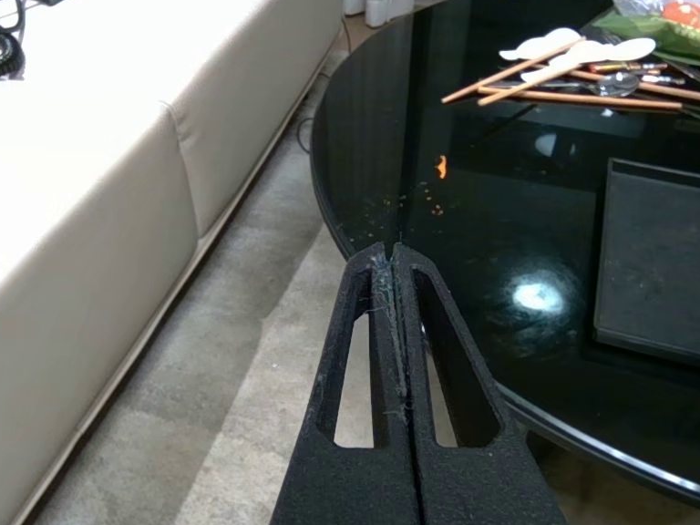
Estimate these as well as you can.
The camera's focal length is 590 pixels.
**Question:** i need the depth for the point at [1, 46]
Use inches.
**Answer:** 37.2 inches.

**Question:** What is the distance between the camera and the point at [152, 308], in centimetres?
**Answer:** 91.2 centimetres.

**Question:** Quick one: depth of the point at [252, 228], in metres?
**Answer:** 1.290 metres.

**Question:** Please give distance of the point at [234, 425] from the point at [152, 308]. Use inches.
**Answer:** 8.9 inches.

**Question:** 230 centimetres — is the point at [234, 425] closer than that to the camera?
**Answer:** Yep.

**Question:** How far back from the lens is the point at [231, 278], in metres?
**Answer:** 1.186 metres.

